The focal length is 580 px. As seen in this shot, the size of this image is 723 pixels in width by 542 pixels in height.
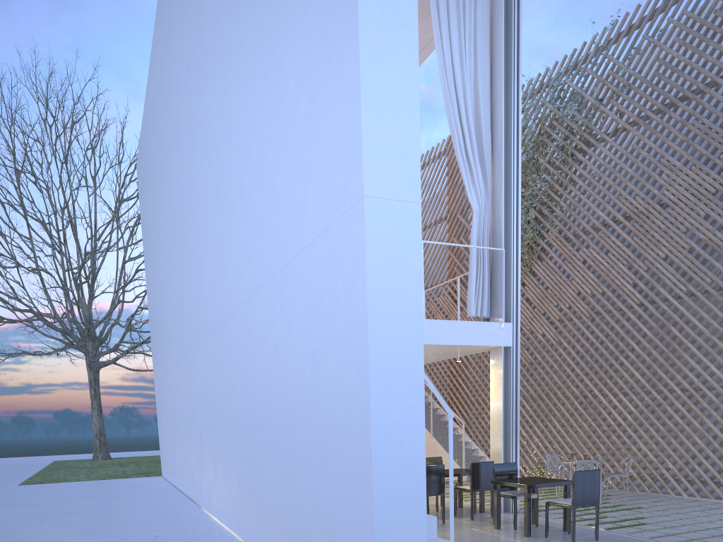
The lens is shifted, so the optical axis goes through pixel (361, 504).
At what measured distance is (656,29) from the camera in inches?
190

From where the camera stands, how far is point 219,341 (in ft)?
12.5

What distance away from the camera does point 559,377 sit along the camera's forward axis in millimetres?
6060

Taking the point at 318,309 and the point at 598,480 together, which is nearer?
the point at 318,309

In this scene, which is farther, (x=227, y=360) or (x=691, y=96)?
(x=691, y=96)

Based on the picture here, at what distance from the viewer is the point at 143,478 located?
8.47 metres

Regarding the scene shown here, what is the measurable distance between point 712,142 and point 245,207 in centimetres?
388

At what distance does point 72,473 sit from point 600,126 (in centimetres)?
891

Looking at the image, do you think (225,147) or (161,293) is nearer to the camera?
(225,147)

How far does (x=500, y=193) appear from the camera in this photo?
405 centimetres

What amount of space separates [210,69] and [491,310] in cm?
231

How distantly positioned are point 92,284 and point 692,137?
1240 centimetres

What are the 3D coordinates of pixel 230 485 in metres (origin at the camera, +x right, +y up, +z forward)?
(-0.88, 0.13, 3.92)

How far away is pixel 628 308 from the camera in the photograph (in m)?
5.32

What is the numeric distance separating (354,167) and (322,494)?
110 cm

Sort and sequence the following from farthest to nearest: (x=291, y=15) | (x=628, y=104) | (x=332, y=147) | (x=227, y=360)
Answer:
(x=628, y=104) > (x=227, y=360) > (x=291, y=15) > (x=332, y=147)

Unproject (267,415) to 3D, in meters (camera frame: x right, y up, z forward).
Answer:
(-0.46, 0.44, 2.88)

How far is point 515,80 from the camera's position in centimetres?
397

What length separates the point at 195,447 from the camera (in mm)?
5298

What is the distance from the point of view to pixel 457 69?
389cm

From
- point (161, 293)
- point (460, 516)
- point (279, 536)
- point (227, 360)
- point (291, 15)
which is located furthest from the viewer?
point (161, 293)

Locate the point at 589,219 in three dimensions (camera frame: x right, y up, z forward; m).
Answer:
(2.18, 2.74, 5.57)

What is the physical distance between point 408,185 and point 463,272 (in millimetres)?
5855
